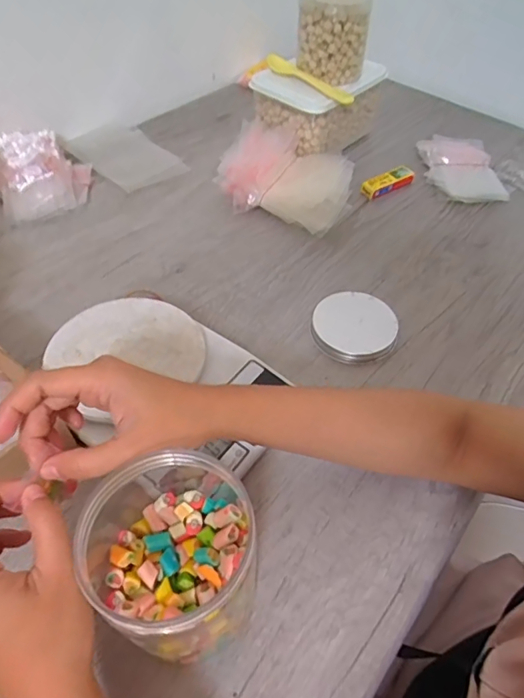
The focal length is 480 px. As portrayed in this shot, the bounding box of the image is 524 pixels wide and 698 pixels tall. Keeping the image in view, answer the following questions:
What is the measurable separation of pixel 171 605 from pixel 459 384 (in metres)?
0.34

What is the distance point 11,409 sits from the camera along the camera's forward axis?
265 mm

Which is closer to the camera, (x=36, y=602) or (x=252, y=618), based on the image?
(x=36, y=602)

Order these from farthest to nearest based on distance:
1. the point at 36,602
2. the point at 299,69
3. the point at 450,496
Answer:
1. the point at 299,69
2. the point at 450,496
3. the point at 36,602

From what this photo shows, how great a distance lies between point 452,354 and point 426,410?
0.555 ft

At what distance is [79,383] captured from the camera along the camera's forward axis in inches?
10.85

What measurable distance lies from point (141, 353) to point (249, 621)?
23.4 centimetres

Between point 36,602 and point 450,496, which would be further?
point 450,496

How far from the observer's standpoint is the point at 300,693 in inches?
11.78

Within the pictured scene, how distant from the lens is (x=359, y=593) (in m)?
0.34

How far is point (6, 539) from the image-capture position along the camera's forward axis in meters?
0.29

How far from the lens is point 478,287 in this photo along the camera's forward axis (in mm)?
564

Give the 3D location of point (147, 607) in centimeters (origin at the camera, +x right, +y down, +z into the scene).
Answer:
(-6.5, 14.9, 27.6)

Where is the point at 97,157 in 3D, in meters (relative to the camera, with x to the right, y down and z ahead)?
(-0.229, -0.269, 0.694)

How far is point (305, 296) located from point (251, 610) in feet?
1.06

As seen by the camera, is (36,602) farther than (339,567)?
No

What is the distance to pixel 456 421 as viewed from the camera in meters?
0.34

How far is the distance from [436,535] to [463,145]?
62.5cm

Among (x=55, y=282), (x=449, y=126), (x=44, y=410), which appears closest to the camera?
(x=44, y=410)

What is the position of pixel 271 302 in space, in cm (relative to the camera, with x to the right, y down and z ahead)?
(1.2, -5.2, 53.1)

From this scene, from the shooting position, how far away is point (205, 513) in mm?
308

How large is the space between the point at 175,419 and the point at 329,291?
0.30m

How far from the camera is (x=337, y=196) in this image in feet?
1.99
